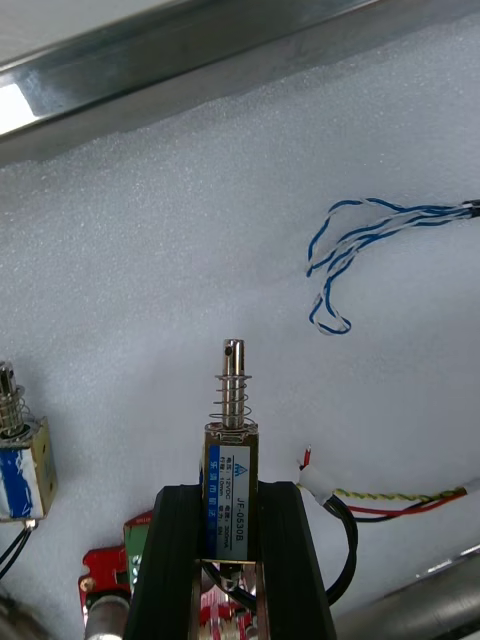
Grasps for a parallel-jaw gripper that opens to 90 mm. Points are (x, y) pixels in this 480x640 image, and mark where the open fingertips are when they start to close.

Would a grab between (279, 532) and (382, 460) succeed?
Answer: Yes

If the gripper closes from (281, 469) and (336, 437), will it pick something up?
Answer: No

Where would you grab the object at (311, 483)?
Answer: [[300, 522], [360, 474]]

